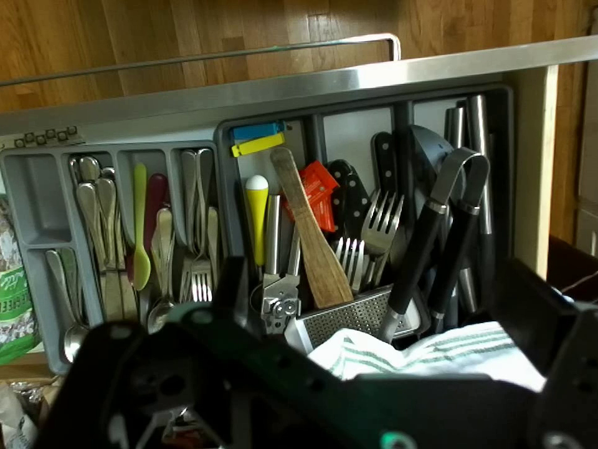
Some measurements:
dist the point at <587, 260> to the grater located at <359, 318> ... 25.8 in
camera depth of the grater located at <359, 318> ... 22.6 in
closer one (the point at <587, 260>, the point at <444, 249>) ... the point at <444, 249>
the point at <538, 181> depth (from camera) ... 20.0 in
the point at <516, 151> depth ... 21.0 in
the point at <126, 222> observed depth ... 21.8 in
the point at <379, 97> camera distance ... 20.7 in
